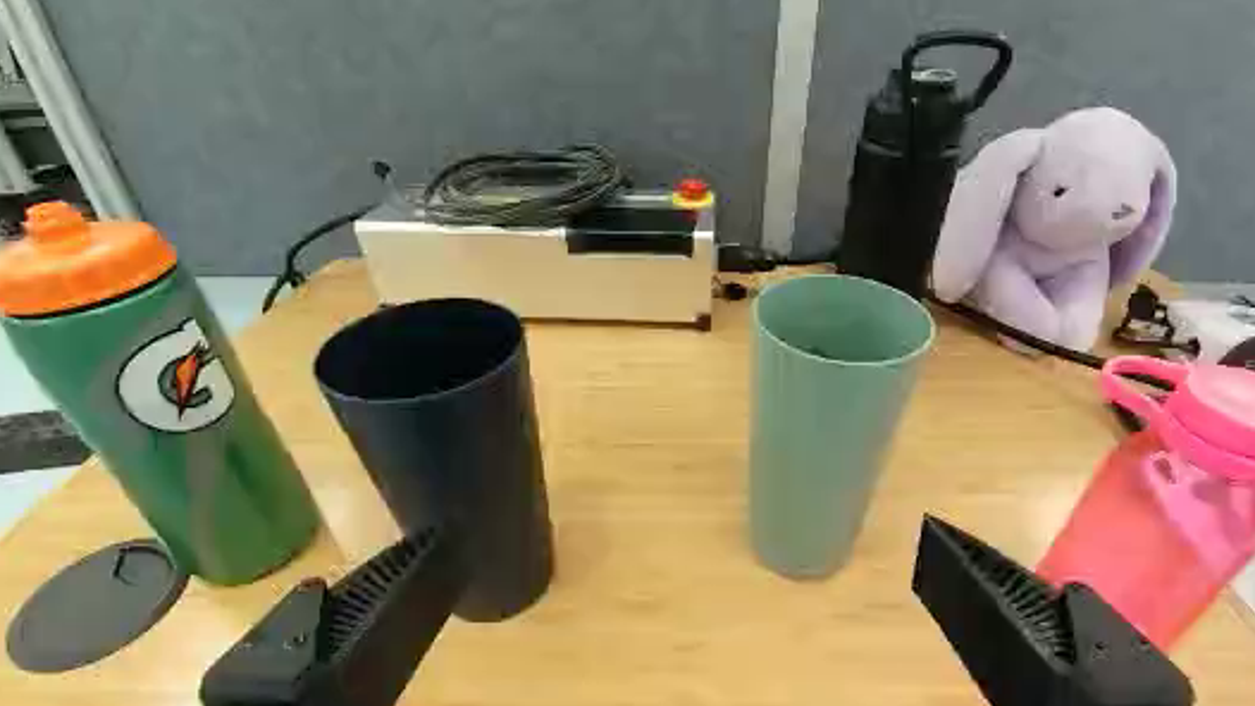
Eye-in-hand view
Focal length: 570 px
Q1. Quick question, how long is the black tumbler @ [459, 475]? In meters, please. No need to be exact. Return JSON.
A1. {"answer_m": 0.18}

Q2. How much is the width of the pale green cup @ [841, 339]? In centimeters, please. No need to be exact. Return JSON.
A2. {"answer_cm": 7}

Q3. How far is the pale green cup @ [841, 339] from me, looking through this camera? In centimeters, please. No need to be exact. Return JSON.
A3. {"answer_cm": 33}

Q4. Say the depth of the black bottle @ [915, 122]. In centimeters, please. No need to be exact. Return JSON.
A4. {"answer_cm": 37}

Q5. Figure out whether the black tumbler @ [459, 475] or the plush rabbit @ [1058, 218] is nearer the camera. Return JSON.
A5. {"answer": "black tumbler"}

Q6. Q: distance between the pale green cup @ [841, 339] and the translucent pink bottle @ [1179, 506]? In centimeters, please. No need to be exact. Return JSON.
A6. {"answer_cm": 17}

